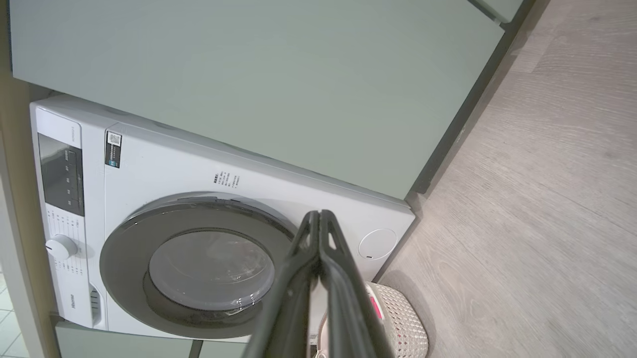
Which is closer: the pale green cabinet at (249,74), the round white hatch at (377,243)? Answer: That's the pale green cabinet.
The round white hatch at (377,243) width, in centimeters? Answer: 11.7 cm, roughly.
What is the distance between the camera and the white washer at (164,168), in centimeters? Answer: Somewhere near 48.4 cm.
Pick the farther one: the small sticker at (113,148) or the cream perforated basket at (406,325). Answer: I'd go with the cream perforated basket.
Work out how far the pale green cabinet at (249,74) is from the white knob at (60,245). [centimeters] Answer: Somewhere around 56.7 cm.
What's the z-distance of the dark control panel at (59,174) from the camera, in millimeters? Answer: I'd estimate 461 mm.
